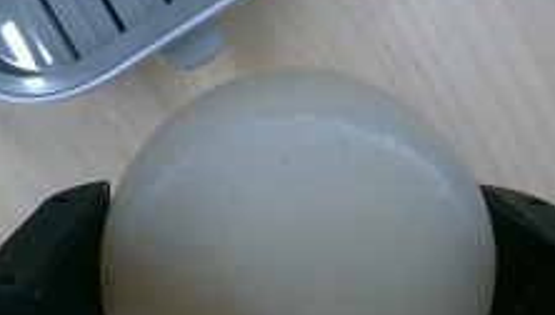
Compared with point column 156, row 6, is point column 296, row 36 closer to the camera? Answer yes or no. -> No.
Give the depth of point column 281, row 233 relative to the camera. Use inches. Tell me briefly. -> Looks like 2.9in.
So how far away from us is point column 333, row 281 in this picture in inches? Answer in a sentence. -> It's 3.0in away.
